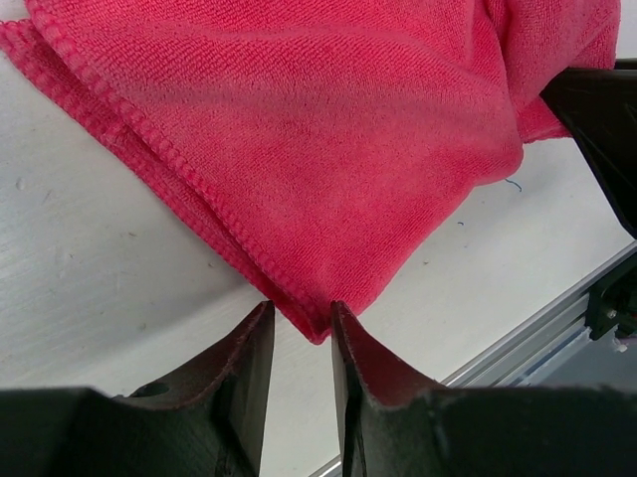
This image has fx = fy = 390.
Q: distance between the point at x=566, y=327 and the point at x=445, y=104 in cm? No need to be exact.
30 centimetres
Estimate how far from the lens the point at x=548, y=350 is. (in cm) No need to be exact.
36 centimetres
checking depth order, the point at x=221, y=218 or the point at x=46, y=136 nearer the camera?
the point at x=46, y=136
how far is the point at x=548, y=350 from the point at x=474, y=42 in real life
(in cm) No need to be exact.
30 centimetres
Of the point at x=334, y=39 and the point at x=474, y=42, which has the smaller depth?
the point at x=334, y=39
The point at x=566, y=327 is how far from the camera in cm? No need to be exact.
36 centimetres
